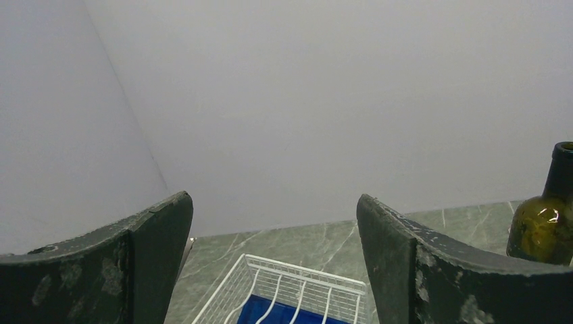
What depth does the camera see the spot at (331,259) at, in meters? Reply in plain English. The spot at (331,259) appears at a camera distance of 0.627 m.
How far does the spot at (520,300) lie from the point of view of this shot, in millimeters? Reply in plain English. Measured from the camera, the spot at (520,300) is 51 mm away.
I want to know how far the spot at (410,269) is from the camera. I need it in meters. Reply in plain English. The spot at (410,269) has a depth from the camera of 0.087 m.
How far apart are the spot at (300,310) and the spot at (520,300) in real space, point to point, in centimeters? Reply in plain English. The actual distance between the spot at (300,310) and the spot at (520,300) is close to 41.8 cm.
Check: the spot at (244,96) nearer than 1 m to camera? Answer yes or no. yes
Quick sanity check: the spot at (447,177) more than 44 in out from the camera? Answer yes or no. no
